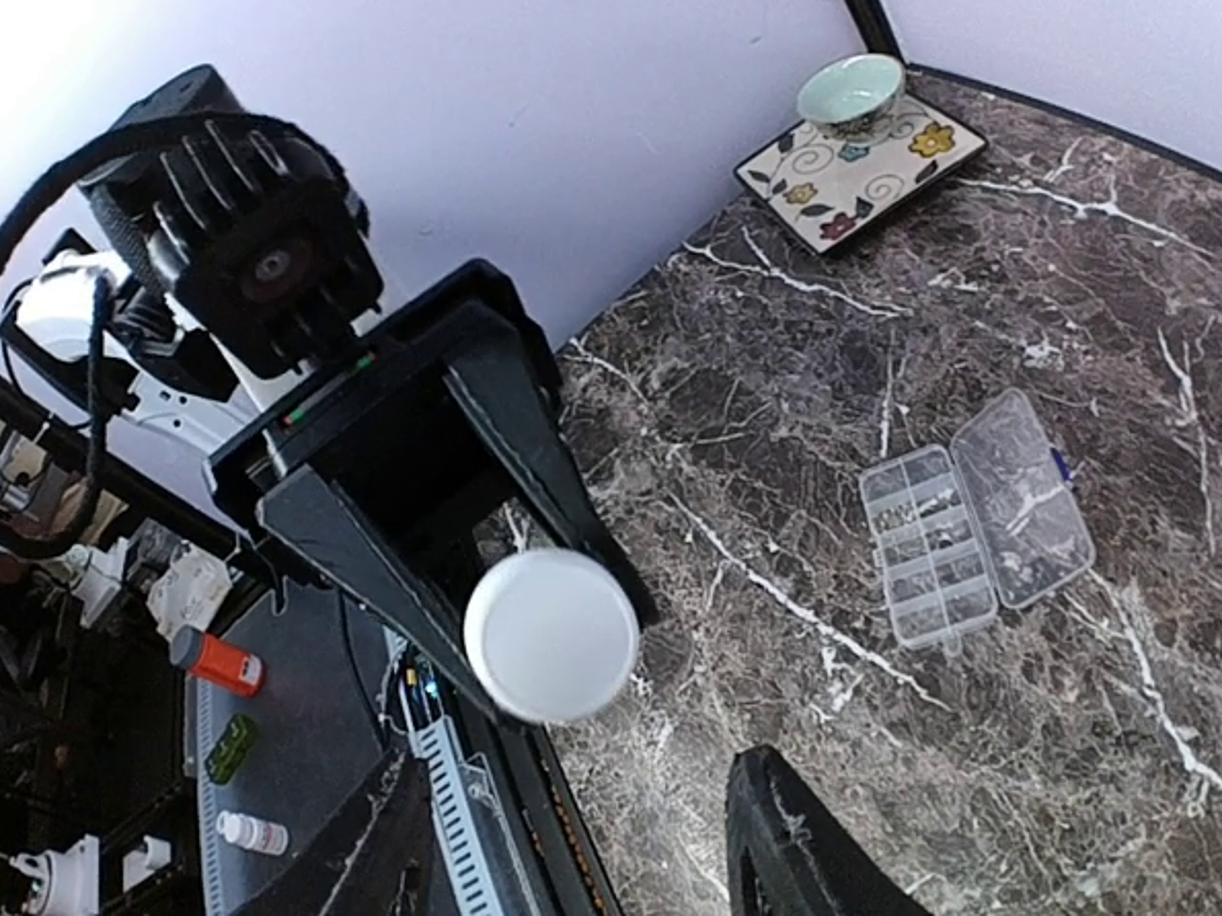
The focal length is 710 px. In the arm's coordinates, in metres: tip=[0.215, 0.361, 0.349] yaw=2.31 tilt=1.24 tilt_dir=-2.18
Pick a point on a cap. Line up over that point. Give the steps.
Cap: at (551, 637)
Spot straight below the gripper: (914, 861)
Offset right in the image: about -0.005 m
Offset up in the image: about 0.025 m
Image right, in the arm's axes = (cos(yaw), sin(yaw)) = (cos(2.31), sin(2.31)) = (-0.674, 0.739)
Image up, in the arm's axes = (-sin(yaw), cos(yaw)) = (-0.739, -0.674)
Move = offset right * image right + offset up * image up = -0.005 * (-0.674, 0.739) + 0.025 * (-0.739, -0.674) = (-0.015, -0.021) m
New position = tip + move = (0.215, 0.361) + (-0.015, -0.021) = (0.200, 0.340) m
Length of the move = sqrt((-0.015)^2 + (-0.021)^2) = 0.026 m
Already lined up (within 0.02 m)? 0.026 >= 0.02, so no
